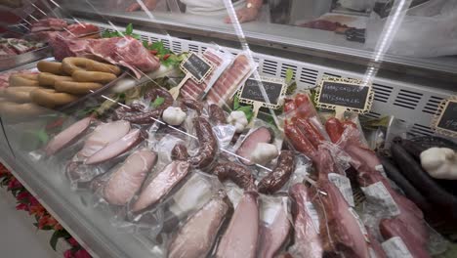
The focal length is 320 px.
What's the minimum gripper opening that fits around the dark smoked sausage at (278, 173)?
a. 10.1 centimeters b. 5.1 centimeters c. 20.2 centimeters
b
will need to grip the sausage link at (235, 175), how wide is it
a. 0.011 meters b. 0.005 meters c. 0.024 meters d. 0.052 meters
d
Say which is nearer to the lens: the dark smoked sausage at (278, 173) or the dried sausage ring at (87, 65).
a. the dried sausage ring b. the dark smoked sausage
b
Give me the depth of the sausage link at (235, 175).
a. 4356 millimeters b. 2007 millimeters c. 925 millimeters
c
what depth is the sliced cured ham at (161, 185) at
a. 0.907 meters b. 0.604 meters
a
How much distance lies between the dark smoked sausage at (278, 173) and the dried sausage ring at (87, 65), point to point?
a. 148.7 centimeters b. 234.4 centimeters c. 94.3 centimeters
c
